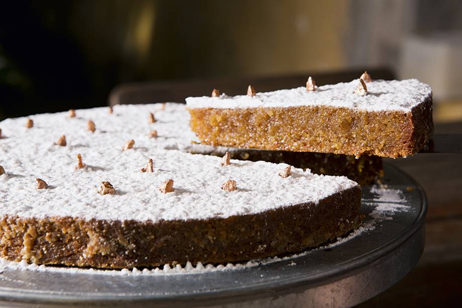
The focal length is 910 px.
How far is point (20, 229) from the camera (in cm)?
37.2
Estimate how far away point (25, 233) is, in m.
0.371
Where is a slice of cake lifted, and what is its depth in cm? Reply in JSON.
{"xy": [321, 118], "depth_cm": 43.3}
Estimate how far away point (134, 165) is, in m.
0.428
